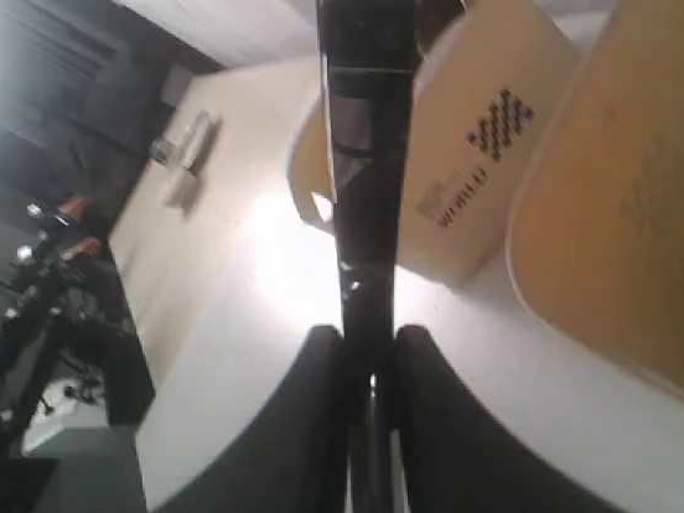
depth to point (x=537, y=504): 7.5 cm
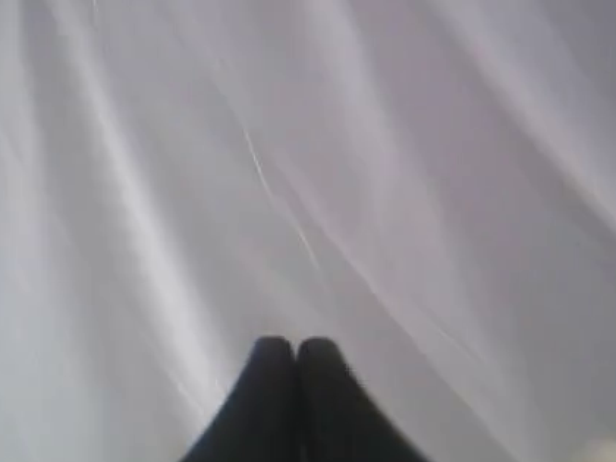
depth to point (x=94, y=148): 61.2 cm
